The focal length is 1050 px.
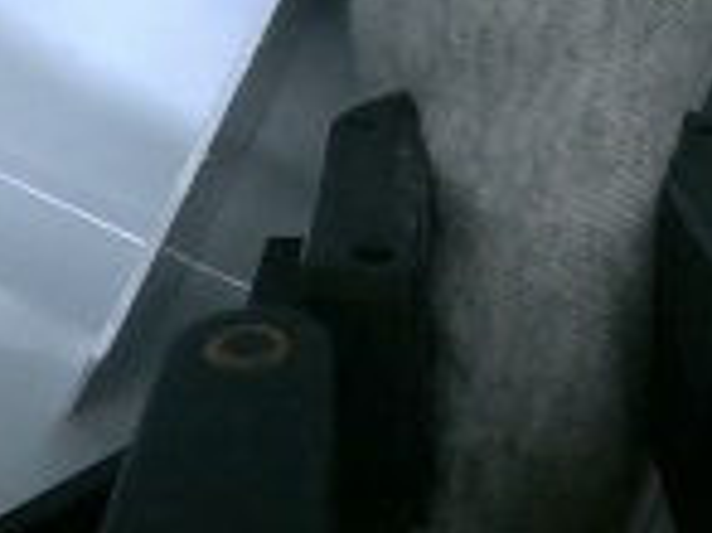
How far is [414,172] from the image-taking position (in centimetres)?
8.7

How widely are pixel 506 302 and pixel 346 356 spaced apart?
0.016m

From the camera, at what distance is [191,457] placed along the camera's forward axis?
6.2 cm

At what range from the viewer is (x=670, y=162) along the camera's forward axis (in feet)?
0.294

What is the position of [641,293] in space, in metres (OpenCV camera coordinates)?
(0.024, 0.002, 0.088)

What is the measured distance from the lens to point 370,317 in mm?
76

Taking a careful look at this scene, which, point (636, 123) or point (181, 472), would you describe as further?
point (636, 123)

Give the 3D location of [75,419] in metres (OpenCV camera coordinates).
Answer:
(-0.028, 0.015, 0.111)

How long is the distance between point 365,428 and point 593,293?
2.2cm

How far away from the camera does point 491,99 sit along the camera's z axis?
0.086 metres

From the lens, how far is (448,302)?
8.9 cm

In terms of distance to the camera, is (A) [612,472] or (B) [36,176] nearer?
(A) [612,472]

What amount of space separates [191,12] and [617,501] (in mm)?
100

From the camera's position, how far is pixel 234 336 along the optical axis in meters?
0.074

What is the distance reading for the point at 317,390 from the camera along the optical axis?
2.67 inches

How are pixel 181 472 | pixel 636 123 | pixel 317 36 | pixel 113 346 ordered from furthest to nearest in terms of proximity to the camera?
pixel 317 36
pixel 113 346
pixel 636 123
pixel 181 472

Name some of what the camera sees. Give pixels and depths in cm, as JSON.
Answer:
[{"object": "grey sock", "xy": [549, 26], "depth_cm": 8.3}]
